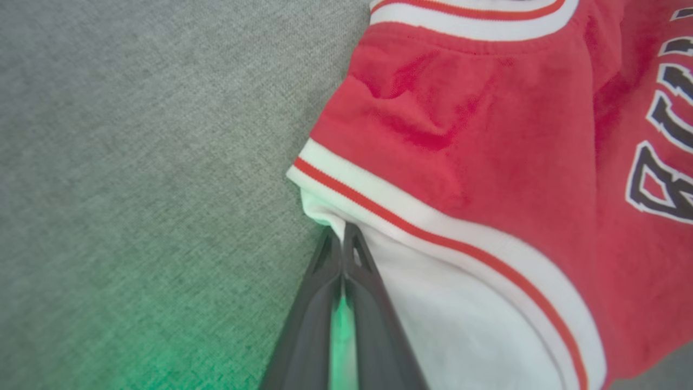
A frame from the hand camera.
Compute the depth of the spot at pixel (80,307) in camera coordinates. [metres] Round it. 0.08
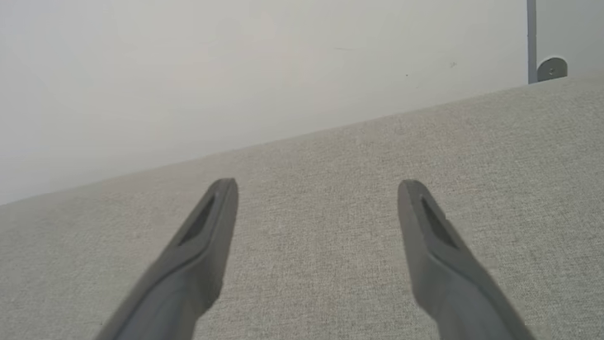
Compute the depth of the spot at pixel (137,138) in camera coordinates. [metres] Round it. 0.67
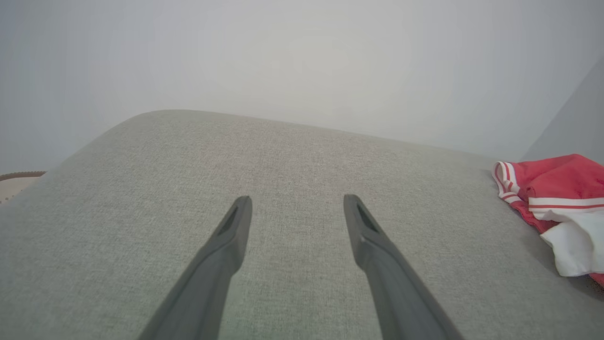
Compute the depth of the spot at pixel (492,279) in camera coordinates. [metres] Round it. 0.20
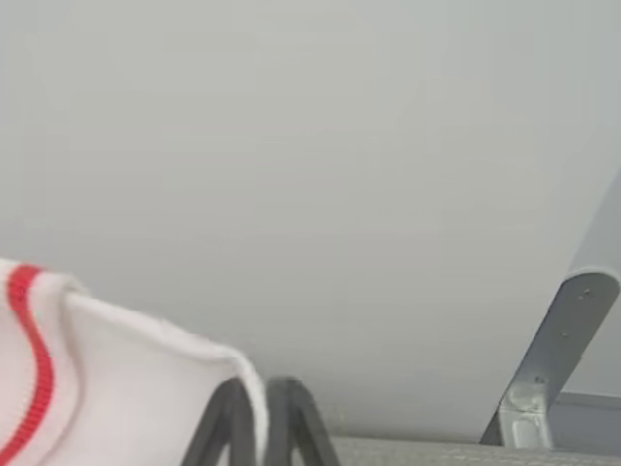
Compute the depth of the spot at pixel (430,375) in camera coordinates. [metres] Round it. 0.50
